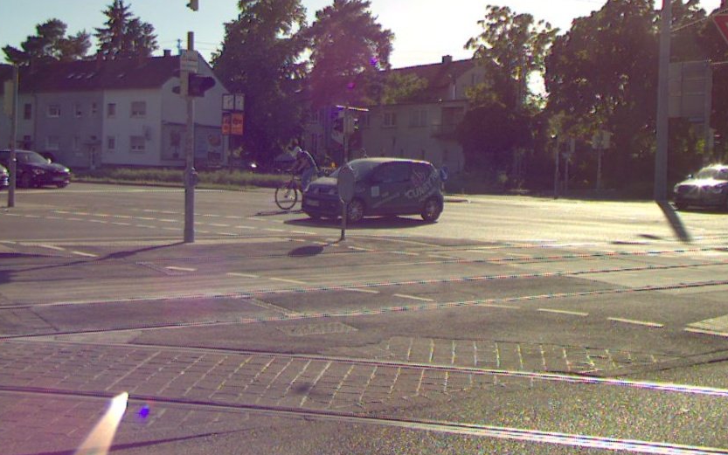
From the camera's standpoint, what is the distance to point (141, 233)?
49.2ft

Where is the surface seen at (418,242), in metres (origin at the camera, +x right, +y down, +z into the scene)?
(0.94, 0.24, 15.38)

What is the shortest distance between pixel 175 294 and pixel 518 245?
7.92m

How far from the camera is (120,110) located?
6958cm

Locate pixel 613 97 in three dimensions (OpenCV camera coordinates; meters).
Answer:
(17.27, -8.74, 60.57)

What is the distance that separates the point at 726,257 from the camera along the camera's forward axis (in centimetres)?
1477

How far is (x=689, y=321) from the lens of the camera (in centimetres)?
861

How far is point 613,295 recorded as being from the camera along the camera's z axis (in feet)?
32.8

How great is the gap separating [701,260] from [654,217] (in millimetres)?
9747

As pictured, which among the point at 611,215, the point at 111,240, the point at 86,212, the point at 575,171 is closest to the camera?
the point at 111,240

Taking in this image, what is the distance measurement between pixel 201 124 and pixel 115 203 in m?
50.1

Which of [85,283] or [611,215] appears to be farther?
[611,215]

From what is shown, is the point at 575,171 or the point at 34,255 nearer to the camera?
the point at 34,255

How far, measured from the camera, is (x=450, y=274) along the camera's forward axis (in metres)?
11.4

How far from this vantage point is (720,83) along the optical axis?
53.4 m

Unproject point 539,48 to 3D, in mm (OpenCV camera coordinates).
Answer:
(13305, -13191, 65892)

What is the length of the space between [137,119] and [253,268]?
6036cm

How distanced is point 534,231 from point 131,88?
56156 millimetres

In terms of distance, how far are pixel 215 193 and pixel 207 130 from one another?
151 feet

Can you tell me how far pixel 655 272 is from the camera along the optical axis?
12341mm

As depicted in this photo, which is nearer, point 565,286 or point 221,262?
point 565,286

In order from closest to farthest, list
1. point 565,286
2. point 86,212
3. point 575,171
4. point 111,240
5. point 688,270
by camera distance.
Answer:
point 565,286 < point 688,270 < point 111,240 < point 86,212 < point 575,171

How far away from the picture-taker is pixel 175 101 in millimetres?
69103
